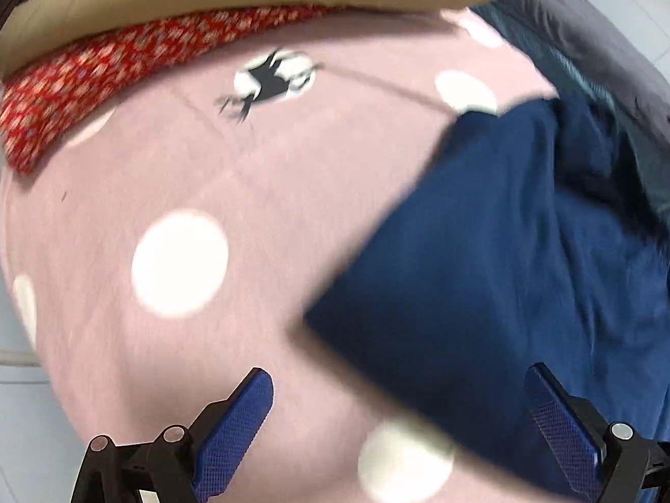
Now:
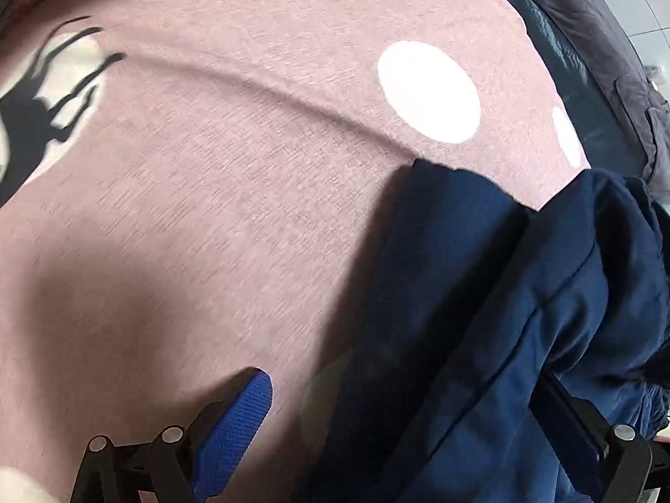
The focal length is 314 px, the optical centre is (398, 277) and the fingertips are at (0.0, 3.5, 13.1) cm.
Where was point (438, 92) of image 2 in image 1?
[468, 93]
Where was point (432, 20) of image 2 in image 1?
[463, 60]
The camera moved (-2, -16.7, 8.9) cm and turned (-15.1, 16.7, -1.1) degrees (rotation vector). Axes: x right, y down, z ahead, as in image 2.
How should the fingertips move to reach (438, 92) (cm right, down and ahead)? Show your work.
Same point in image 1: (468, 93)
Lens distortion: too large to triangulate
Estimated depth ≈ 14.9 cm
Right of the camera ≈ 2.2 cm
Down from the camera ≈ -10.0 cm
From the fingertips = (right, down, depth) - fingertips = (2.2, -10.0, 14.9) - (0.0, 3.5, 13.1) = (2.2, -13.5, 1.8) cm
Is that point where the fingertips would close? no
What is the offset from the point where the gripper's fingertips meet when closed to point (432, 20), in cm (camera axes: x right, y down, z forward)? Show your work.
Same point in image 1: (463, 60)
Lens distortion: too large to triangulate
Estimated depth ≈ 14.6 cm
Right of the camera ≈ 2.1 cm
Down from the camera ≈ -16.0 cm
From the fingertips = (right, down, depth) - fingertips = (2.1, -16.0, 14.6) - (0.0, 3.5, 13.1) = (2.1, -19.5, 1.5) cm
Is that point where the fingertips would close? no
